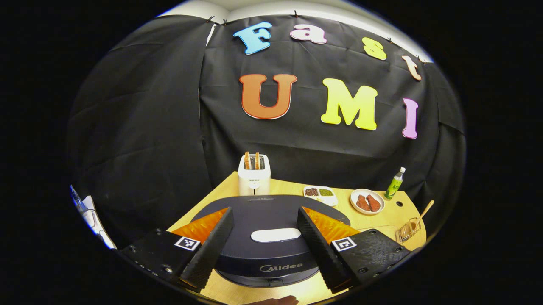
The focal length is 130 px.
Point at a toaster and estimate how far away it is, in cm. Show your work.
Pixel: (253, 179)
Edge pixels: (238, 175), (270, 174)
Size in pixels = √((270 − 238)² + (175 − 174)²) = 32 px
True size ≈ 11.0 cm
Distance from the camera = focal length × true size / size in pixels = 130 × 11.0 / 32 = 44.7 cm
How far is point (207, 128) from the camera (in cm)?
74.8
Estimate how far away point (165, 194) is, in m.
0.607
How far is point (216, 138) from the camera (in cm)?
77.4
